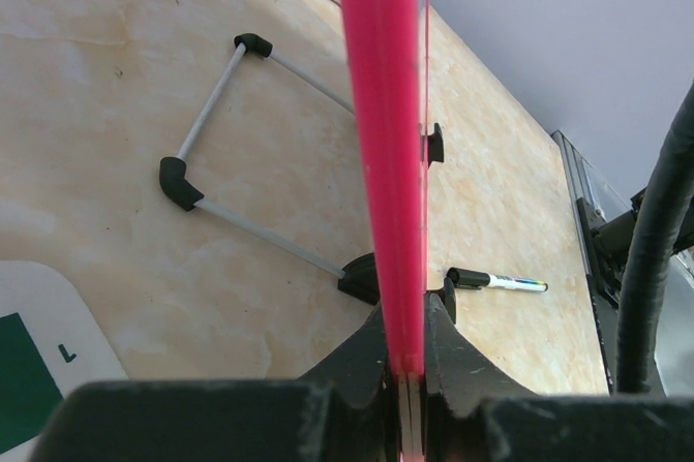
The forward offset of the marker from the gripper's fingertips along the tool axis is 111 millimetres.
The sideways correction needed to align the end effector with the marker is 42 millimetres to the right.
